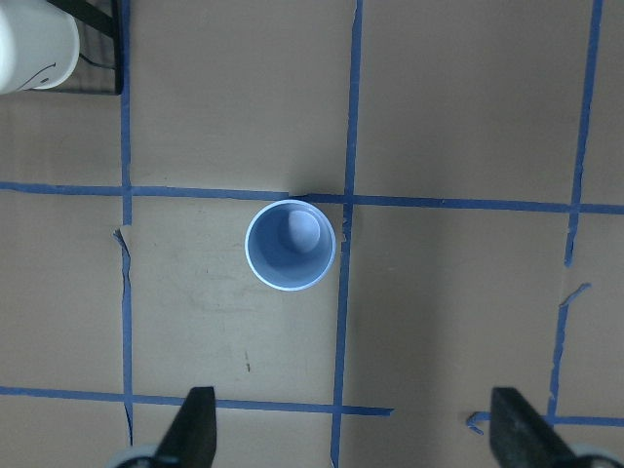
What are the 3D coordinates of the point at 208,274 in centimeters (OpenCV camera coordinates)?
(-11.8, 4.3, 50.2)

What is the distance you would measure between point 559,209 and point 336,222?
238mm

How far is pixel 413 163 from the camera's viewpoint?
0.482 m

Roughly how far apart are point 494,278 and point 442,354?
10.3 cm

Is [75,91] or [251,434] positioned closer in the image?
[75,91]

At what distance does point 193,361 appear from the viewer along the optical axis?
514mm

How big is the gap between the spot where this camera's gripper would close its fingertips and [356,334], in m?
0.352

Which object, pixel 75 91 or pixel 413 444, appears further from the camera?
pixel 413 444

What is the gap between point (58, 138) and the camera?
1.598 feet

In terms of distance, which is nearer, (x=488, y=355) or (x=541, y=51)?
(x=541, y=51)

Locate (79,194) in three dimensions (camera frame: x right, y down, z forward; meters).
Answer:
(-0.257, -0.045, 0.494)

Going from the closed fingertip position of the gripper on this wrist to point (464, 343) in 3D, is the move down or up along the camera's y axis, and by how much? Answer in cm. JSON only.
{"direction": "down", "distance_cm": 6.3}

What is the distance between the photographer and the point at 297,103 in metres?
0.477

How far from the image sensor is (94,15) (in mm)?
421

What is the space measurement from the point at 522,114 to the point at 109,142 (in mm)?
439

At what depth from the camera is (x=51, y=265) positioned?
1.656 feet

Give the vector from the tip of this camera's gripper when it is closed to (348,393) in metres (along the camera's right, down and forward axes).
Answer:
(0.026, 0.122, 0.354)

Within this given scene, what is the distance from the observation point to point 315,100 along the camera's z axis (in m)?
0.476

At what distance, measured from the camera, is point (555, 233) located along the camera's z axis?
0.486 m

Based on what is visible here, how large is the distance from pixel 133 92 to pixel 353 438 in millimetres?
454

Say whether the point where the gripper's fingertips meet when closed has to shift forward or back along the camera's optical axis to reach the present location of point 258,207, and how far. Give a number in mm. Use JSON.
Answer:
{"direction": "forward", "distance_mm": 332}

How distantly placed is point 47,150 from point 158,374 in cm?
27.6

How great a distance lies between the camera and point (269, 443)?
52.4 centimetres

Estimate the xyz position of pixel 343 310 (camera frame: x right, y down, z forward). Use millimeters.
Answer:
(32, 83, 503)

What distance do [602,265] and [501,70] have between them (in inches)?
9.30
